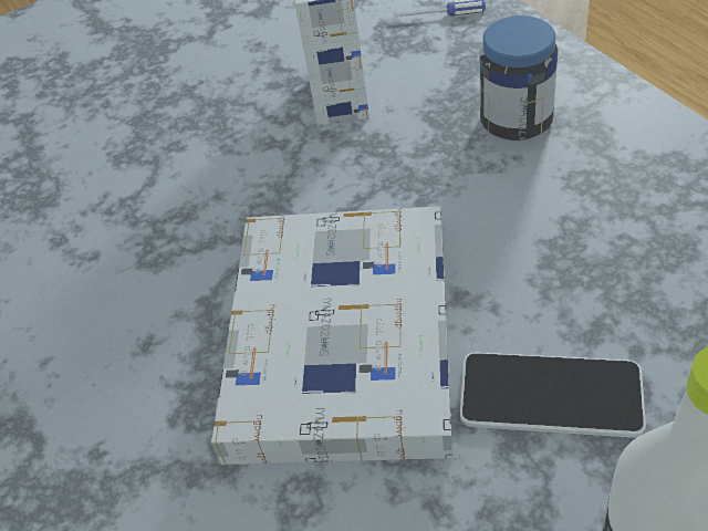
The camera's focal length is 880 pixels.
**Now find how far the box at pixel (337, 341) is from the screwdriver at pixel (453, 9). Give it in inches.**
21.5 in

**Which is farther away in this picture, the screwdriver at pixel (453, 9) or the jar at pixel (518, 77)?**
the screwdriver

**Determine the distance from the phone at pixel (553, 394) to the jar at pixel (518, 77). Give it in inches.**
13.3 in

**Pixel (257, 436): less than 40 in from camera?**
yes

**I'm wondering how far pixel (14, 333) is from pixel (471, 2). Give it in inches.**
26.7 in

